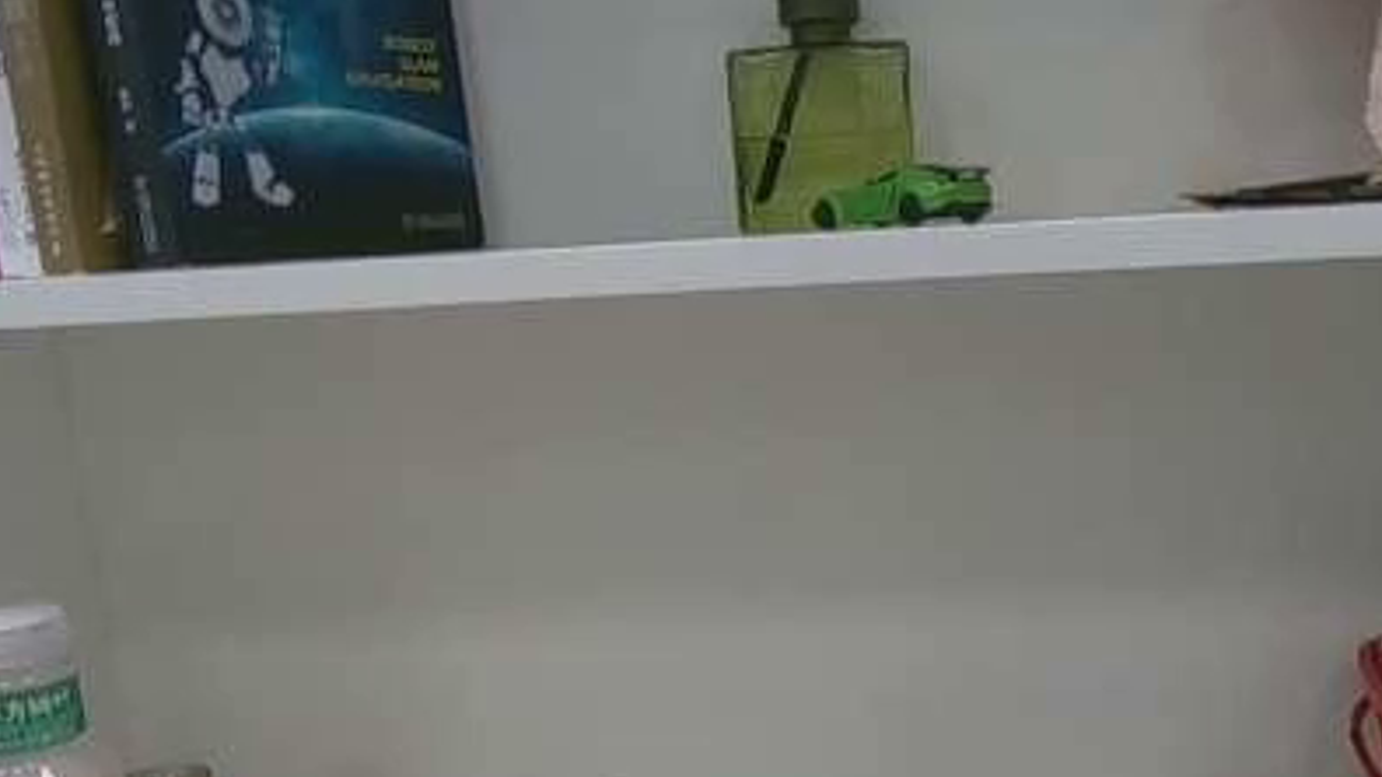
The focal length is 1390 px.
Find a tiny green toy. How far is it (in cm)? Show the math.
Position in the image: (904, 190)
Edge pixels: (815, 201), (993, 189)
Size in the image = √((993 − 815)² + (201 − 189)²) = 178 px
True size ≈ 6.7 cm
Depth = focal length × true size / size in the image = 1390 × 6.7 / 178 = 52.3 cm
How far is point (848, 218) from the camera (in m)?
0.511
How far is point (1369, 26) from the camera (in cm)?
64.7
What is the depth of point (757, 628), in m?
0.736
